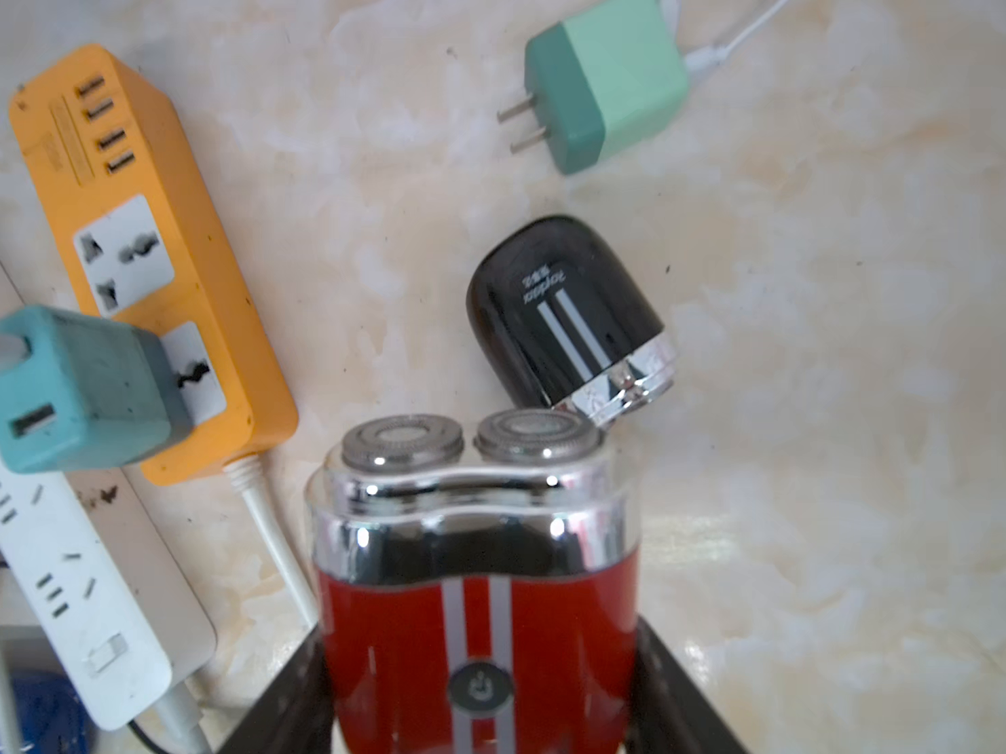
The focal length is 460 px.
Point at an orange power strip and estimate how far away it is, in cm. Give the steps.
Position in the image: (100, 131)
Endpoints: (71, 53), (228, 462)
Span in pixels = √((228 - 71)² + (462 - 53)²) = 438 px
Real span ≈ 16.1 cm
Distance = focal length × real span / span in pixels = 460 × 16.1 / 438 = 16.9 cm
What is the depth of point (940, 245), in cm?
16.7
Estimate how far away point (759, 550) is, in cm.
17.2
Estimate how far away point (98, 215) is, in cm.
17.3
